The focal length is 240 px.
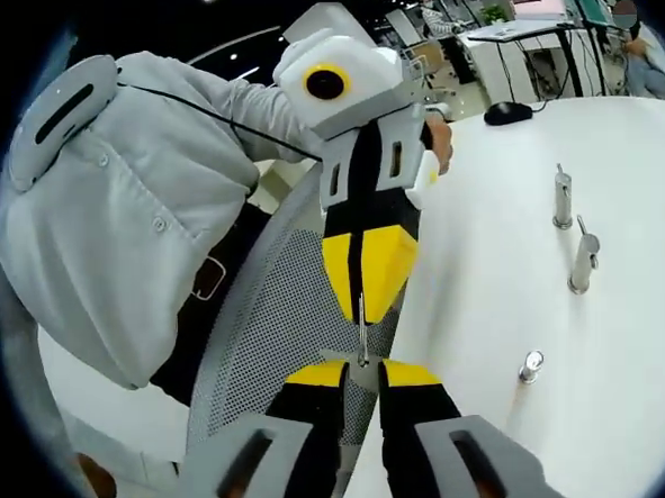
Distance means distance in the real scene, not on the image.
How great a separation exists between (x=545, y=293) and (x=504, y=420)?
0.123m

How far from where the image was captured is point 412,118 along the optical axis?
120 millimetres

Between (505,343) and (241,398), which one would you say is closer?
(505,343)

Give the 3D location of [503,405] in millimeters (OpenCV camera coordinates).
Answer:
(138, 129, 124)

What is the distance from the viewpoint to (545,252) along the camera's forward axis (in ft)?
0.569

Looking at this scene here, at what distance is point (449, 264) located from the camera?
25.4cm

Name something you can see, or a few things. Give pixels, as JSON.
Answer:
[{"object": "thin cotter pin", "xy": [362, 332]}, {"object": "metal pins", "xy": [585, 264]}]

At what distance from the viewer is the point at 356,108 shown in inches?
5.18

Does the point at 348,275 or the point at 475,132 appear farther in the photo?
the point at 475,132

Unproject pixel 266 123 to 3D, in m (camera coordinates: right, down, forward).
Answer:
(-0.094, -0.173, 0.285)

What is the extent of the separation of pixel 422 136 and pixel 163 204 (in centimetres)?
20.8

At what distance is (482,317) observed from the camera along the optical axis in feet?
0.622

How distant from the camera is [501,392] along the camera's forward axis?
0.437 feet

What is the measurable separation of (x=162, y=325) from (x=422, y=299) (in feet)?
0.887

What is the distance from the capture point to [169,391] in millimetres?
188

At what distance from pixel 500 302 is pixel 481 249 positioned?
7.4cm

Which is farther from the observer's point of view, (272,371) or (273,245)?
(273,245)

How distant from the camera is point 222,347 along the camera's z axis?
20.7 centimetres
